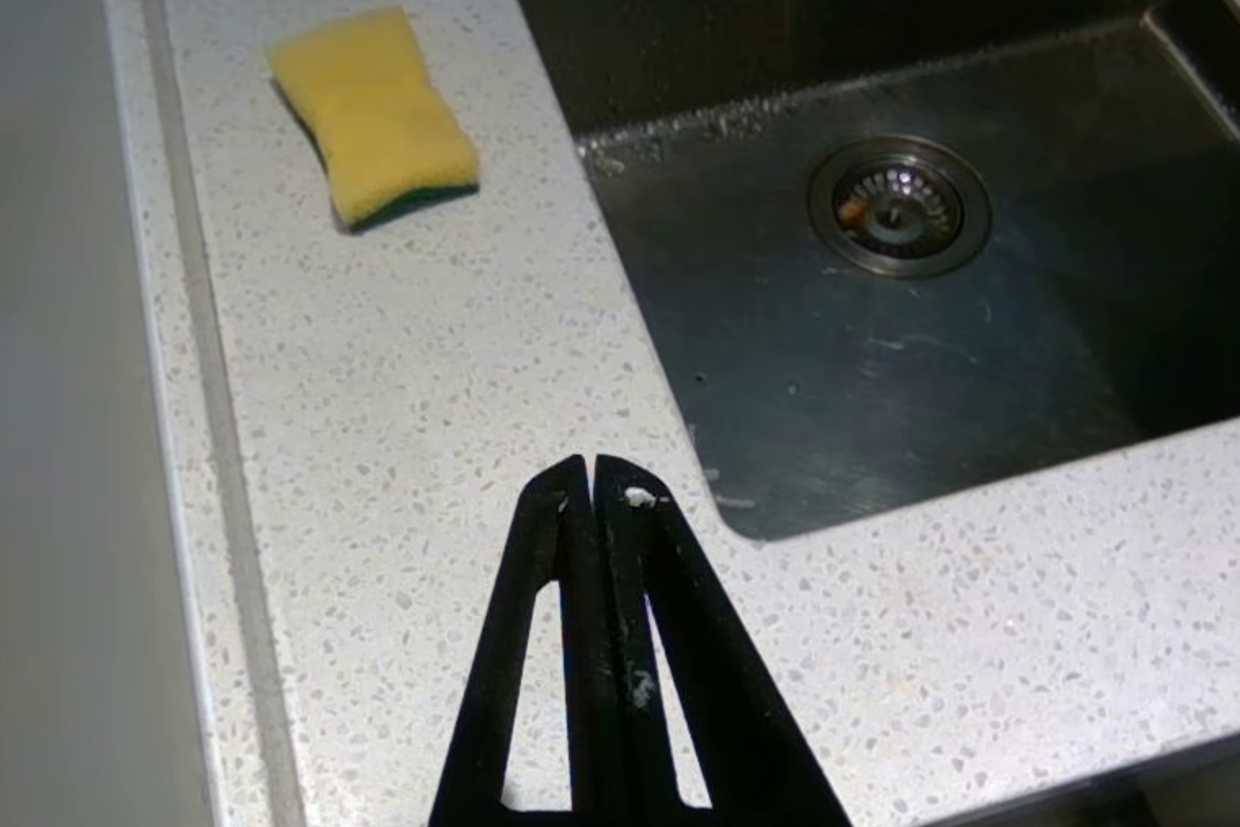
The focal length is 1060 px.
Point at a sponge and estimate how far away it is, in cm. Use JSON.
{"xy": [378, 118], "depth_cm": 42.7}
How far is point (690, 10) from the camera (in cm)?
65.5
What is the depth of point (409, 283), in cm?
40.6
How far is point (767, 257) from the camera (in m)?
0.688
